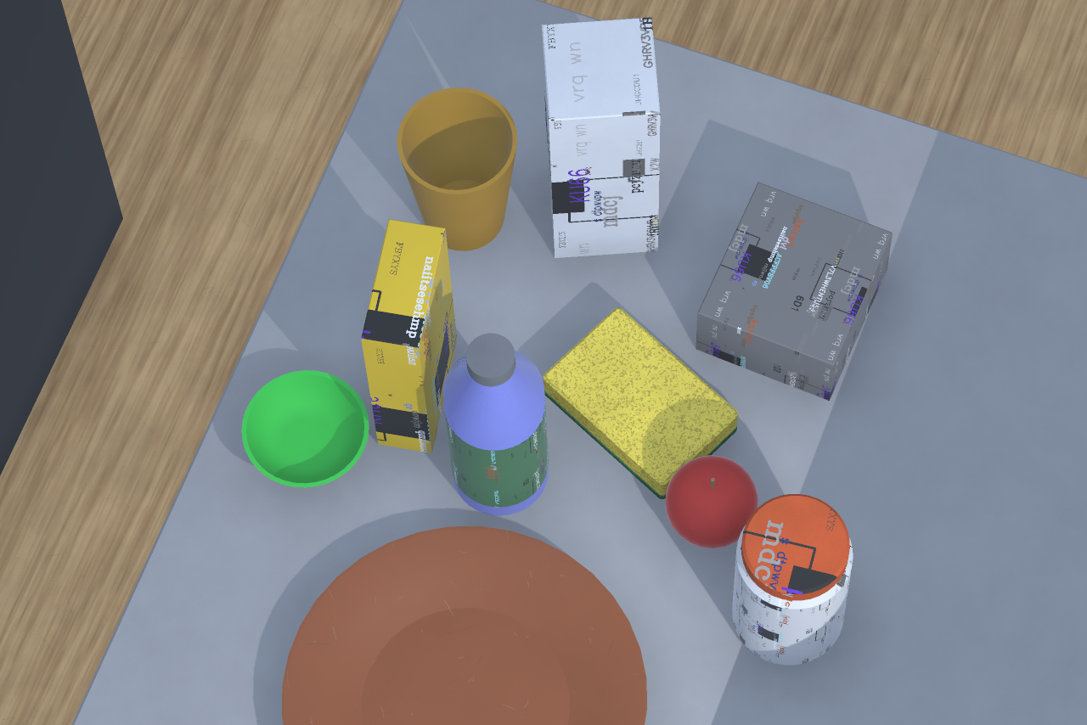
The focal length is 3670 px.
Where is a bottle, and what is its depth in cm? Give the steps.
Pixel: (496, 427)
Opposite edges: (447, 429), (545, 419)
Size in pixels = √((545 - 447)² + (429 - 419)²) = 99 px
Physical size ≈ 6.1 cm
Distance = focal length × physical size / size in pixels = 3670 × 6.1 / 99 = 226.1 cm
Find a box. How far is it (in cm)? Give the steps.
Pixel: (602, 136)
Opposite edges: (547, 140), (659, 134)
Size in pixels = √((659 - 547)² + (140 - 134)²) = 112 px
Physical size ≈ 7.1 cm
Distance = focal length × physical size / size in pixels = 3670 × 7.1 / 112 = 232.7 cm
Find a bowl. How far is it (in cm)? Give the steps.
Pixel: (305, 429)
Opposite edges: (242, 428), (368, 428)
Size in pixels = 368 - 242 = 126 px
Physical size ≈ 8.2 cm
Distance = focal length × physical size / size in pixels = 3670 × 8.2 / 126 = 238.8 cm
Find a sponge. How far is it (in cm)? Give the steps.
Pixel: (639, 401)
Opposite edges: (576, 344), (700, 456)
Size in pixels = √((700 - 576)² + (456 - 344)²) = 167 px
Physical size ≈ 11.2 cm
Distance = focal length × physical size / size in pixels = 3670 × 11.2 / 167 = 246.1 cm
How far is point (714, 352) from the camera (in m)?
2.424
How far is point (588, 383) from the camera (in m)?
2.394
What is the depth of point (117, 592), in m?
3.066
